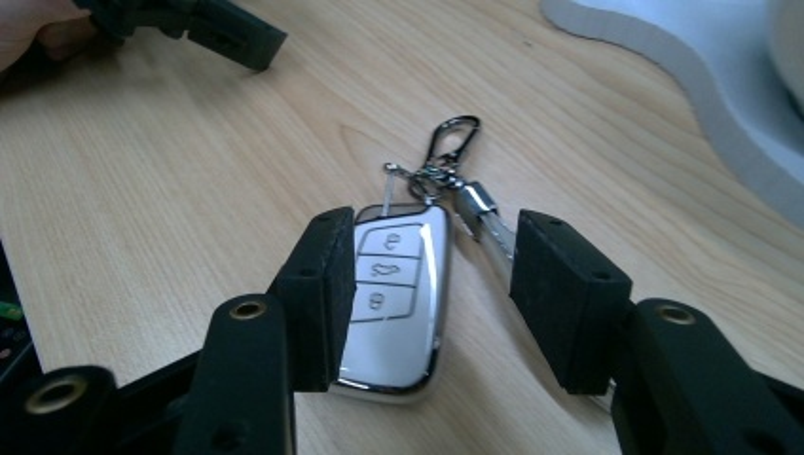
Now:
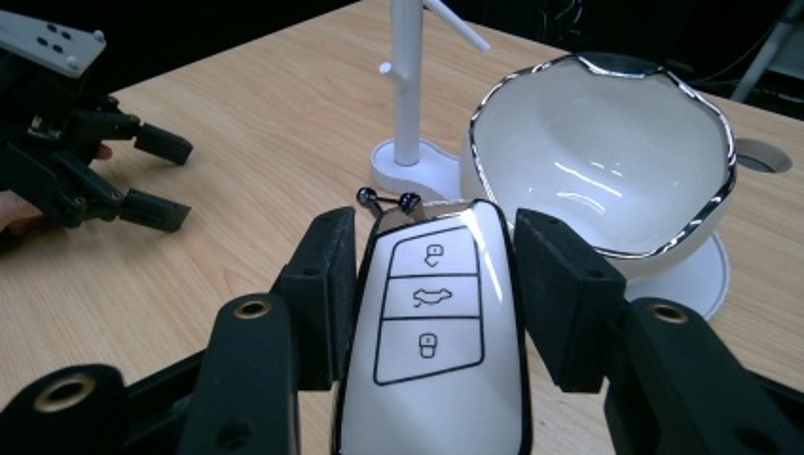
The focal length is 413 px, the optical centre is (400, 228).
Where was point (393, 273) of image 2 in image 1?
moved
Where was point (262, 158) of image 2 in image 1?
out of view
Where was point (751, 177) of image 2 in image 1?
out of view
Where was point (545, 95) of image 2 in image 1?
out of view
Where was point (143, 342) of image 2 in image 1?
[232, 215]
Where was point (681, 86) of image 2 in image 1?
out of view
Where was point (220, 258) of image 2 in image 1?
[332, 109]
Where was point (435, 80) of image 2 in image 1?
out of view
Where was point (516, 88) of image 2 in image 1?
out of view
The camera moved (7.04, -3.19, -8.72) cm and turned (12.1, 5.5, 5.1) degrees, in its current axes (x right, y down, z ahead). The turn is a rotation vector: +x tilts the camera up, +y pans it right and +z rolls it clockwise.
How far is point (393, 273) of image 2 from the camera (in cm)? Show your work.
Same point in image 1: it moved, so can't triangulate
Depth ≈ 9.9 cm
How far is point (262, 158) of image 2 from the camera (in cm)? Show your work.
Same point in image 1: out of view, so can't triangulate
Depth ≈ 36.3 cm
